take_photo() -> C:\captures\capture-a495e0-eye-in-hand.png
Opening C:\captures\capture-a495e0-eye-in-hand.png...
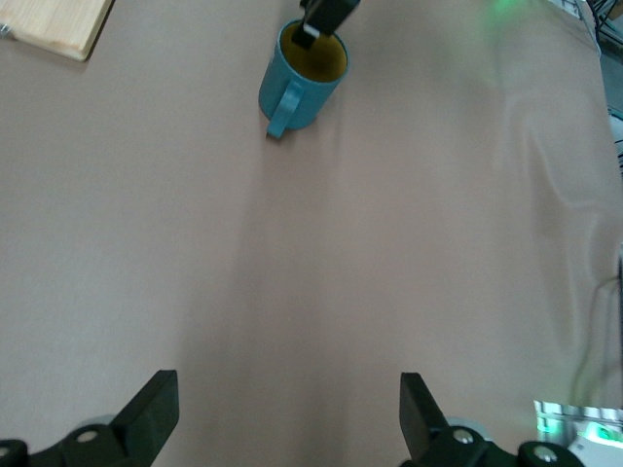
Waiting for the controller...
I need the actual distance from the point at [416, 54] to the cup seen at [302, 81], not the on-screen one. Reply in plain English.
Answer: Best guess: 31.2 cm.
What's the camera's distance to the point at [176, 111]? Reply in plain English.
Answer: Roughly 42.1 cm.
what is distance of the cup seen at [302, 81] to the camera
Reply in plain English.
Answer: 38.6 cm.
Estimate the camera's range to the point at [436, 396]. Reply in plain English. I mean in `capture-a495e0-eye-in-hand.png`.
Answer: 44.7 cm, roughly.
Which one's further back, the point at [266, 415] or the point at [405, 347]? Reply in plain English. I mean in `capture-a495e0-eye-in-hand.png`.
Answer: The point at [405, 347] is deeper.
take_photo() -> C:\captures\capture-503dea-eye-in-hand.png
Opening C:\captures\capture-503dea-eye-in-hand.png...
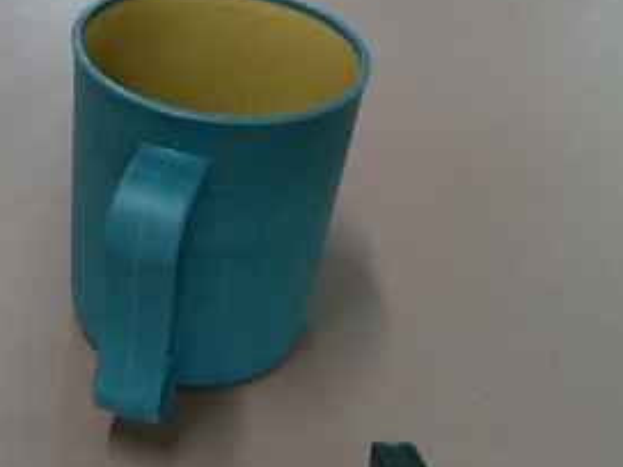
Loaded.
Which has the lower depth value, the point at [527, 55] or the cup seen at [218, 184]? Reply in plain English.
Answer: Closer: the cup seen at [218, 184]
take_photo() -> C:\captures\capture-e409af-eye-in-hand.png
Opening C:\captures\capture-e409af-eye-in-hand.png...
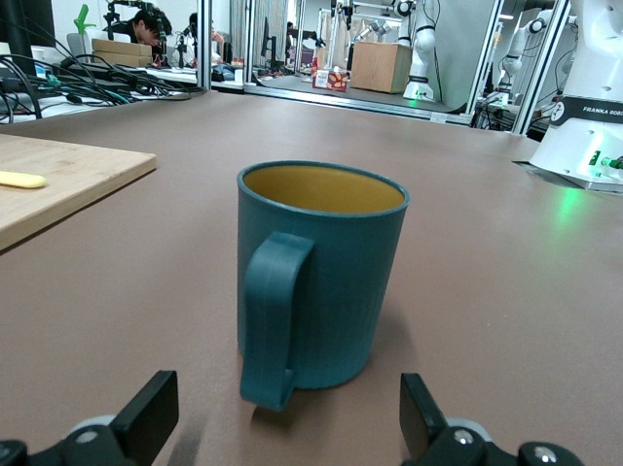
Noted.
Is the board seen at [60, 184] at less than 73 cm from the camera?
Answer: Yep.
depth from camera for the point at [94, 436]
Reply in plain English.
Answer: 10.3 cm from the camera.
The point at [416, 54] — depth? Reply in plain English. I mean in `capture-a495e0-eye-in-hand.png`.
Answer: 60.5 cm.
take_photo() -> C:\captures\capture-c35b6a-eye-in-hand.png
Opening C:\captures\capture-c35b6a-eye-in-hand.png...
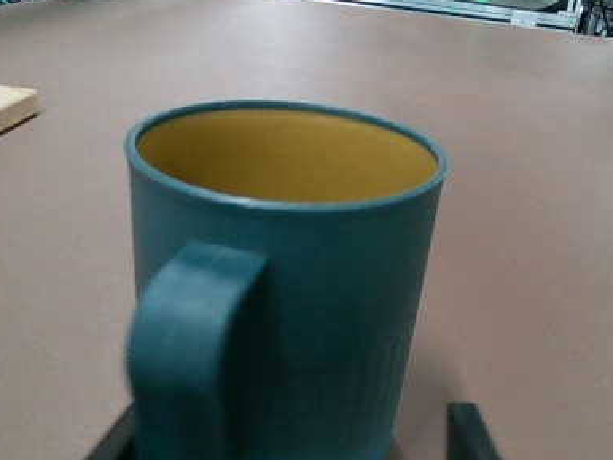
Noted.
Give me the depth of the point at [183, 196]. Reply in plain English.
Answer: The depth is 12.5 cm.
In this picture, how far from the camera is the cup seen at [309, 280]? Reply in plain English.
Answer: The camera is 12.7 cm from the cup seen at [309, 280].
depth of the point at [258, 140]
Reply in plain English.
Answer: Roughly 18.8 cm.
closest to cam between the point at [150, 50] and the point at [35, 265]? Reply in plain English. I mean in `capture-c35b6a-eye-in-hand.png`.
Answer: The point at [35, 265] is closer.
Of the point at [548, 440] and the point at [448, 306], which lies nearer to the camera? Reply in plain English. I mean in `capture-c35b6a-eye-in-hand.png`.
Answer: The point at [548, 440], by the look of it.
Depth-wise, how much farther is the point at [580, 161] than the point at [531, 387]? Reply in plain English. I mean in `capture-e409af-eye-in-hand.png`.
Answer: By about 49.2 cm.
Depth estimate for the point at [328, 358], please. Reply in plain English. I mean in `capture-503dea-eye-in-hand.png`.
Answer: Roughly 28.4 cm from the viewpoint.
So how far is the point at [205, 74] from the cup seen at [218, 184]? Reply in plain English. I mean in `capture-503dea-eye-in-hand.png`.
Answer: About 7.1 cm.
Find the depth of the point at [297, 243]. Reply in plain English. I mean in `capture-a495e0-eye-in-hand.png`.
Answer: Depth: 43.3 cm.
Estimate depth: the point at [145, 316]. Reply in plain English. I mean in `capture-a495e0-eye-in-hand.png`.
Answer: I'd say 35.3 cm.
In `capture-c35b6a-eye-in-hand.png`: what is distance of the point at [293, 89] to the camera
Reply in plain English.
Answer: Roughly 59.9 cm from the viewpoint.
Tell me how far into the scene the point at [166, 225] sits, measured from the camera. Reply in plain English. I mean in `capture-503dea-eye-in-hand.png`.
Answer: It's 19.6 cm away.
